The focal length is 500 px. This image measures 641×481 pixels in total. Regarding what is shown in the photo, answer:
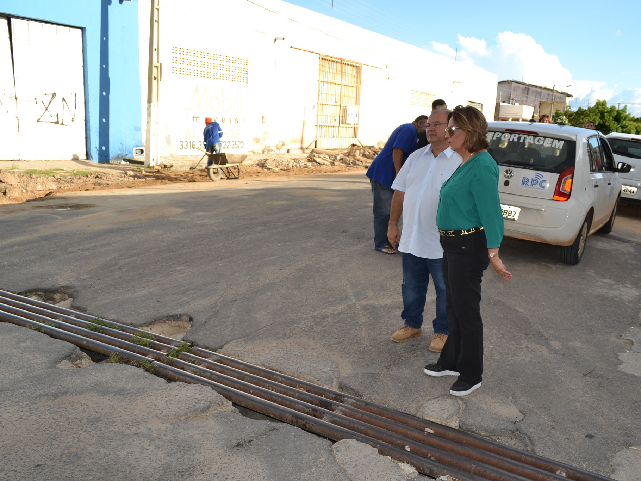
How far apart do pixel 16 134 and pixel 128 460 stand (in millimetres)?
12373

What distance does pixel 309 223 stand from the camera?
7788 mm

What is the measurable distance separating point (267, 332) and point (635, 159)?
9.29 metres

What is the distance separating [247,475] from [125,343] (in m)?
1.79

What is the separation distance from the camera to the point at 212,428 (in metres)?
2.75

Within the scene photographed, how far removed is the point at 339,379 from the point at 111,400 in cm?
142

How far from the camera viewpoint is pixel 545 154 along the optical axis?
5.82 meters

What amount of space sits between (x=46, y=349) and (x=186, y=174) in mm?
10283

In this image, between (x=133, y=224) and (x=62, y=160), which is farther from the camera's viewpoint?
(x=62, y=160)

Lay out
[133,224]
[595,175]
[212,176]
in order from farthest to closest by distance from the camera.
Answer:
1. [212,176]
2. [133,224]
3. [595,175]

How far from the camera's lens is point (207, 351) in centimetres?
369

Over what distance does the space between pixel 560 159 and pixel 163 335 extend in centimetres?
471

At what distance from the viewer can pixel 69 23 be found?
41.3 ft

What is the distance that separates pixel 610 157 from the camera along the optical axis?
23.1 feet

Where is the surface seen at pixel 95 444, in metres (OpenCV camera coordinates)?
(-1.13, 1.03, 2.52)

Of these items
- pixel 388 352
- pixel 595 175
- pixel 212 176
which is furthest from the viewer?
pixel 212 176

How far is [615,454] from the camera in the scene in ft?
8.64

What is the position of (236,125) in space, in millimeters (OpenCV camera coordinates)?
(-2888, -3932, 17067)

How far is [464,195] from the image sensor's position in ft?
9.75

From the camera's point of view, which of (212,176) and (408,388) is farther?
(212,176)

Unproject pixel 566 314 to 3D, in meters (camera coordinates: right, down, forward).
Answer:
(2.29, 0.69, 4.60)

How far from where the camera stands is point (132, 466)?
2376mm

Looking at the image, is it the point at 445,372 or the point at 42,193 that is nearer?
the point at 445,372
